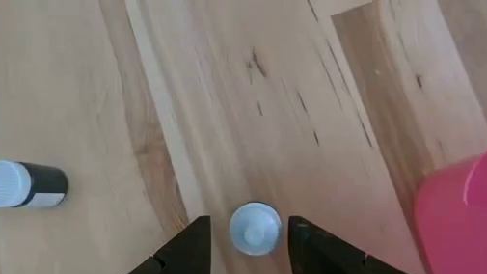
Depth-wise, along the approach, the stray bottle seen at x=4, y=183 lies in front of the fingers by 0.8 centimetres.
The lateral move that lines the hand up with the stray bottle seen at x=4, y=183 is 9.0 centimetres to the left.
